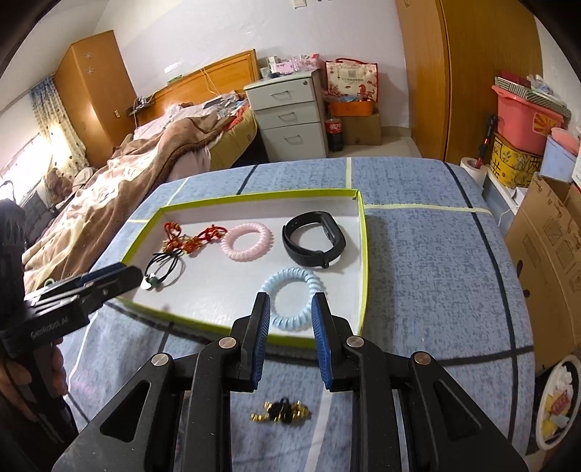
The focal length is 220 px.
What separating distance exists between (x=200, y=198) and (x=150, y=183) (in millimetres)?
465

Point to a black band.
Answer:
(314, 243)

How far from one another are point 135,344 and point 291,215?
0.742 feet

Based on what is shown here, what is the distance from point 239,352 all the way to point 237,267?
15.0 centimetres

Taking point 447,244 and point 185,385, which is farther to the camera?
point 447,244

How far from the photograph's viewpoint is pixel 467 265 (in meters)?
0.156

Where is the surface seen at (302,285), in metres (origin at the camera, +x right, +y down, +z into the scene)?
(0.011, 0.035, 0.188)

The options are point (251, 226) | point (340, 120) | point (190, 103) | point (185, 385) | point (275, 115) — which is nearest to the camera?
point (185, 385)

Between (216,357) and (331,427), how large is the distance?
0.105 m

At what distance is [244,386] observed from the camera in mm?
63

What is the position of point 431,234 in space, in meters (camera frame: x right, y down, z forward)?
(0.141, -0.010, 0.190)

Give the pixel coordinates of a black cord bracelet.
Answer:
[163, 272]

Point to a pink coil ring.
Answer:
[247,241]

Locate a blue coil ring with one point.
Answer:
(294,303)

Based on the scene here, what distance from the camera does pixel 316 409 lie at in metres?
0.119

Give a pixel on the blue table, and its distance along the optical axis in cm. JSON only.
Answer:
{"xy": [436, 272], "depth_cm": 16.3}

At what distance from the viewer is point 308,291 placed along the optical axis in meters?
0.182

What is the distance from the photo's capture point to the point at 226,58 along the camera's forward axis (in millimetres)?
1185

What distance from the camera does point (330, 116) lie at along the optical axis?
1276 mm

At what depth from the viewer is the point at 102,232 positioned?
0.497m

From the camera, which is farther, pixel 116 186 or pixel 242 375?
pixel 116 186

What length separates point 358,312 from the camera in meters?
0.157
